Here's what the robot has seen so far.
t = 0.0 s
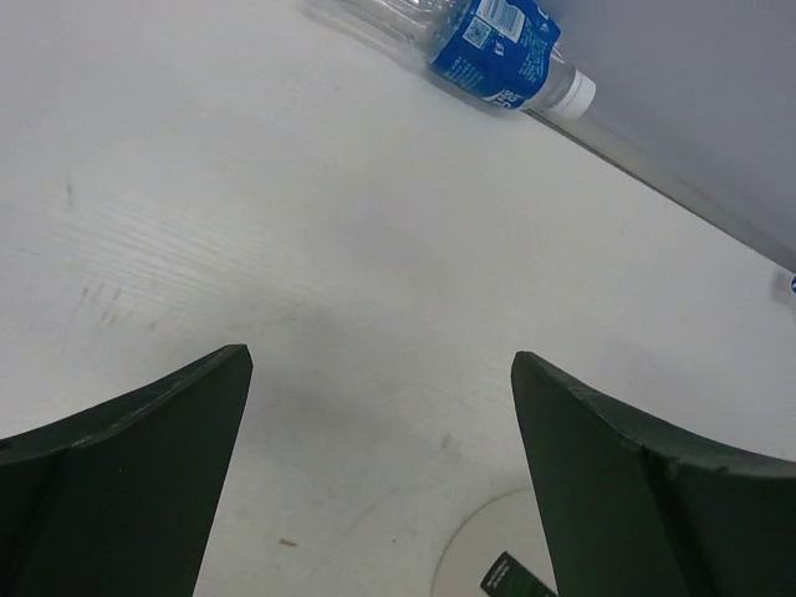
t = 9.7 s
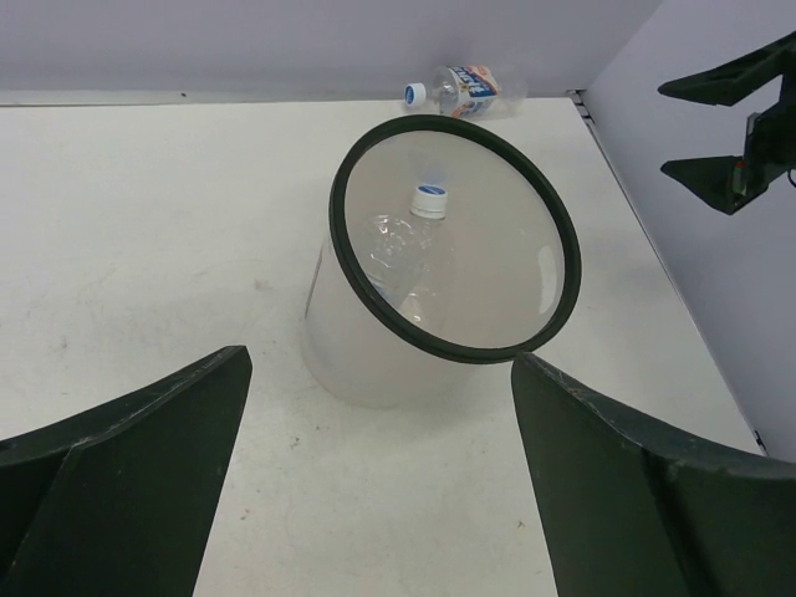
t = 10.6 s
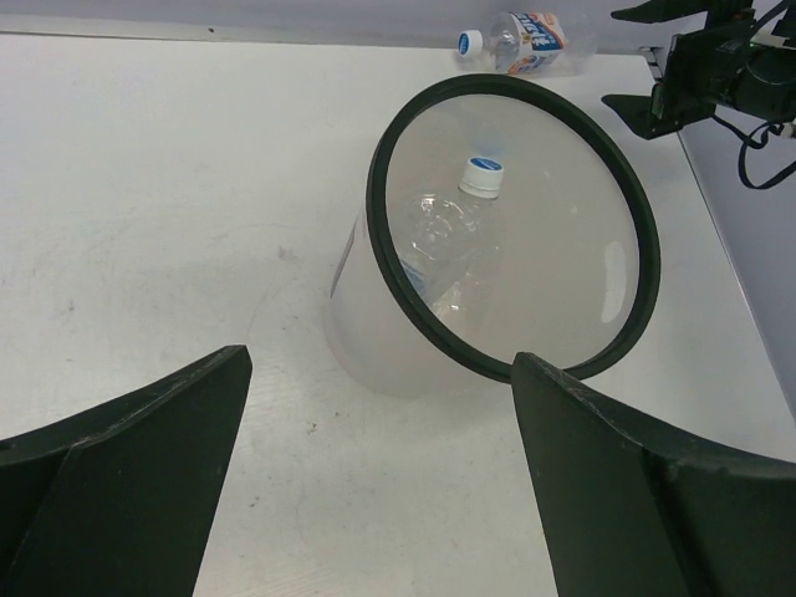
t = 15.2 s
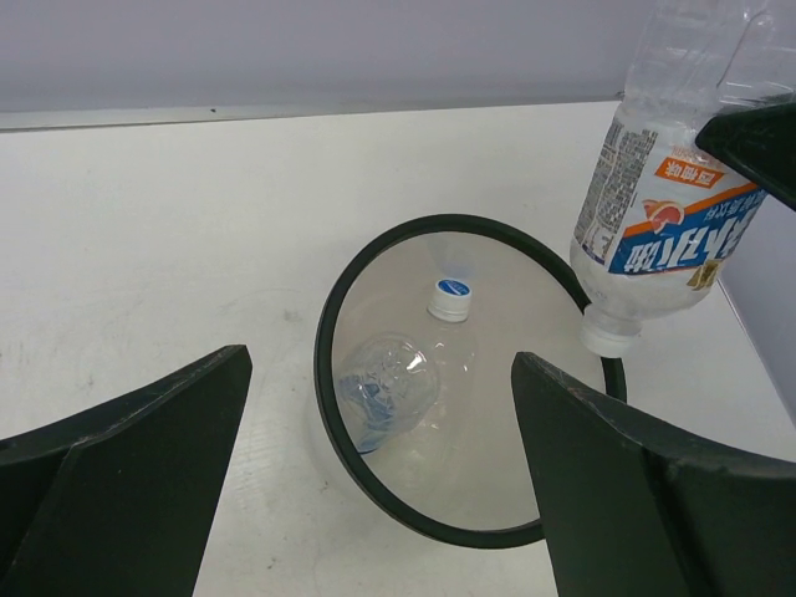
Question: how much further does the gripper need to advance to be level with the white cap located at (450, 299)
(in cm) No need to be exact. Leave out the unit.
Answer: 14

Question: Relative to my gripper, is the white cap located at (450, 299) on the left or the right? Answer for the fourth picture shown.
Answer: right

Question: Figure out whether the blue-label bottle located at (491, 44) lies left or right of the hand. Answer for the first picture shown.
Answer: right

